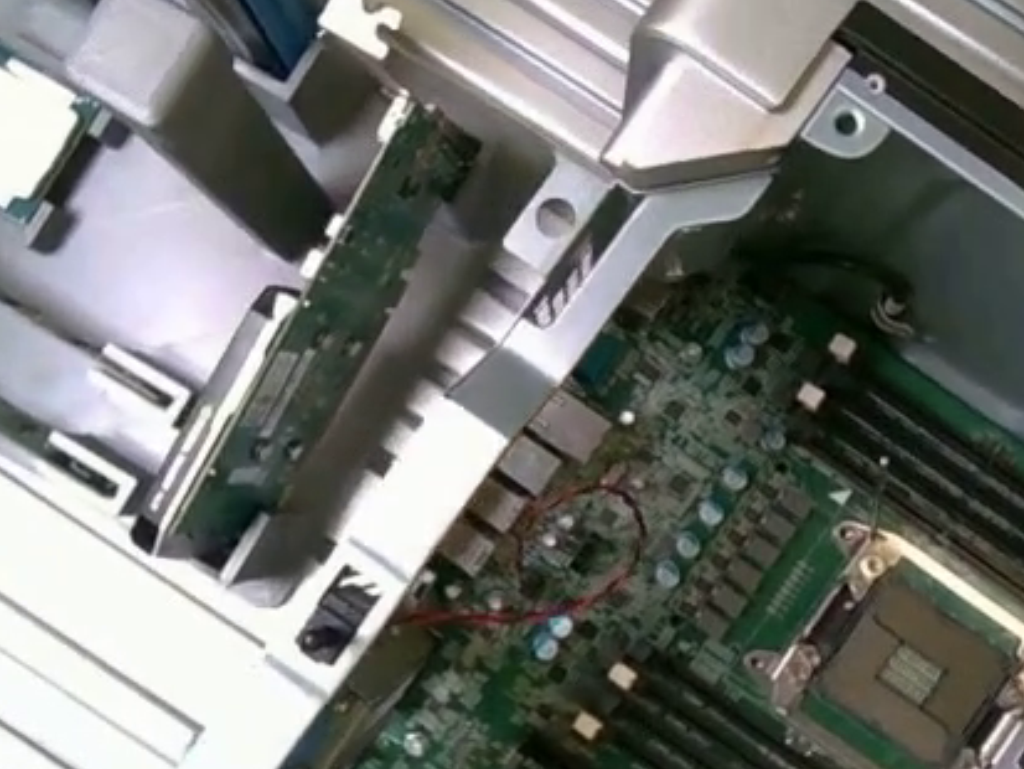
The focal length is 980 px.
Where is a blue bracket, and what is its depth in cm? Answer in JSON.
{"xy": [281, 21], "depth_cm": 31.4}
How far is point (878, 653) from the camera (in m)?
0.346
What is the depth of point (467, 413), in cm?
19.9
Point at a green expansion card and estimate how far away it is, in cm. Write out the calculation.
Position in the image: (281, 380)
Edges: (178, 554), (441, 116)
Size in the image = √((441 - 178)² + (554 - 116)²) = 511 px
Actual size ≈ 15.8 cm
Distance = focal length × actual size / size in the image = 980 × 15.8 / 511 = 30.3 cm
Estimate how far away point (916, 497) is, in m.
0.349
